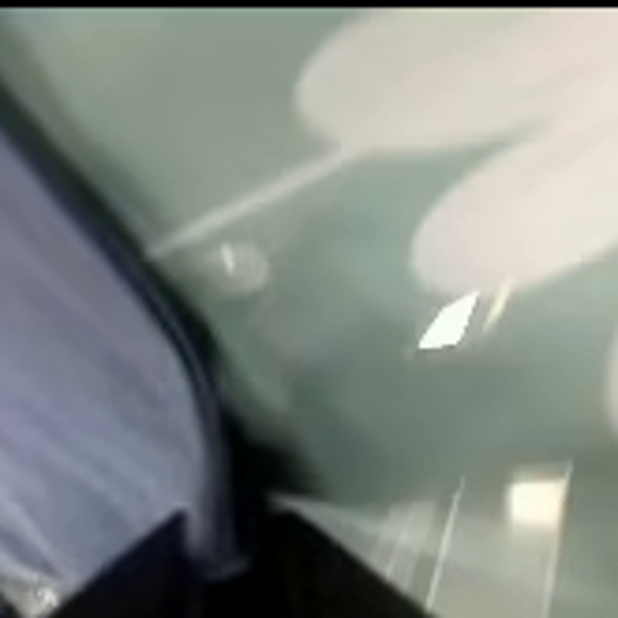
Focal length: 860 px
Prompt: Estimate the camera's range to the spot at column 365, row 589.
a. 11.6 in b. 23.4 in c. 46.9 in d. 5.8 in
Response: d.

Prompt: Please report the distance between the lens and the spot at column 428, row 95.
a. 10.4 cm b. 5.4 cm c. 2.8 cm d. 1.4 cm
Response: a.

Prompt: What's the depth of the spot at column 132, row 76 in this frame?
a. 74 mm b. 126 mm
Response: b.

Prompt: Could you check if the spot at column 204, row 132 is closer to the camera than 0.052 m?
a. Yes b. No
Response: b.

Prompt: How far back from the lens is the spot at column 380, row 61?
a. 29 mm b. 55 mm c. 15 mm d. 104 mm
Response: d.

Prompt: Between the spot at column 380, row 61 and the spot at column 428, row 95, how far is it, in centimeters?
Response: 0.7 cm

